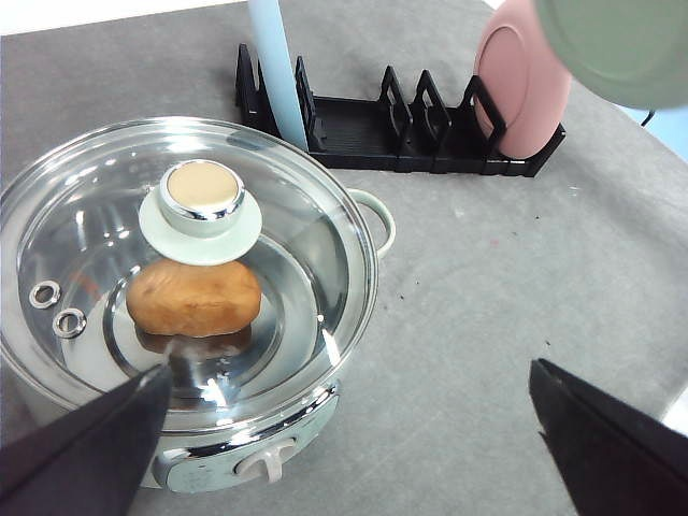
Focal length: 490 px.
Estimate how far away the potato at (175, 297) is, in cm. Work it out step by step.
True size ≈ 9.2 cm
Opposite edges: (127, 296), (259, 300)
Apparent size = √((259 - 127)² + (300 - 296)²) = 132 px
Distance from the camera = focal length × true size / apparent size = 490 × 9.2 / 132 = 34.2 cm
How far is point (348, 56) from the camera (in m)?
0.760
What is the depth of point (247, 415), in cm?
27.6
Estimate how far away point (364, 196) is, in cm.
41.3
